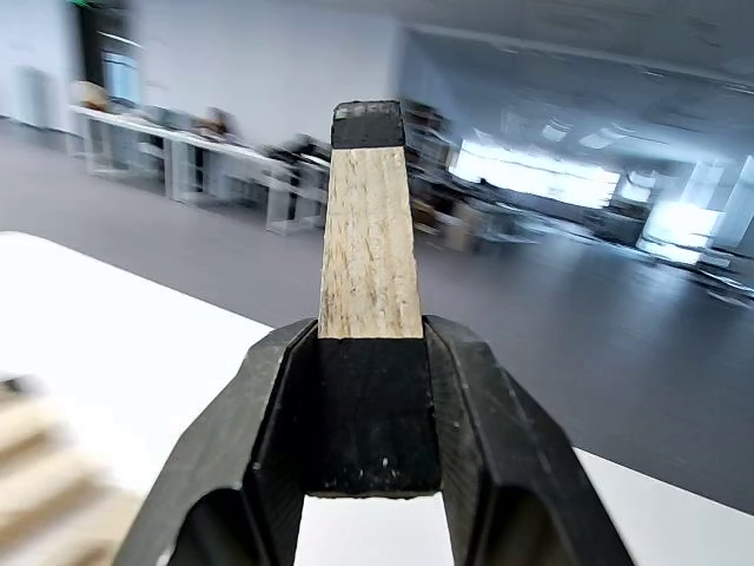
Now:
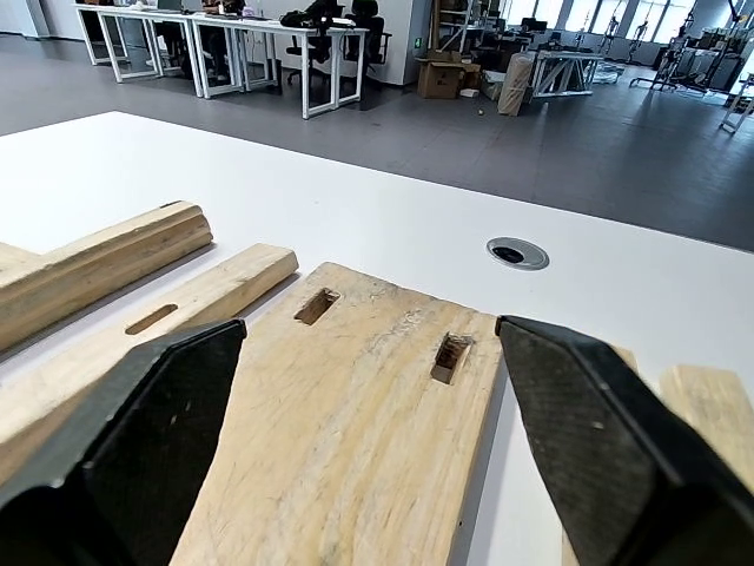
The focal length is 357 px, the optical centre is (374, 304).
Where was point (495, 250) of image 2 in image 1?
hidden
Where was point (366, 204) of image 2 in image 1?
hidden
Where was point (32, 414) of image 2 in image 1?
out of view
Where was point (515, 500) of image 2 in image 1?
out of view
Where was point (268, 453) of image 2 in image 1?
out of view
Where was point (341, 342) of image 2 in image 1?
out of view
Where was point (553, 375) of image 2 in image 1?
on the gripper
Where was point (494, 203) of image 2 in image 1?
hidden
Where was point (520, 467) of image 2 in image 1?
out of view
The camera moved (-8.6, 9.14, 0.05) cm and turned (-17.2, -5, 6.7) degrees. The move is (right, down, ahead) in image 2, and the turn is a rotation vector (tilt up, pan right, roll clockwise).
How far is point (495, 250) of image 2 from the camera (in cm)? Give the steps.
Match in image 1: hidden, so can't triangulate
Estimated depth ≈ 34.8 cm
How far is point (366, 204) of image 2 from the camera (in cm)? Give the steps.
Match in image 1: hidden, so can't triangulate
Estimated depth ≈ 40.4 cm
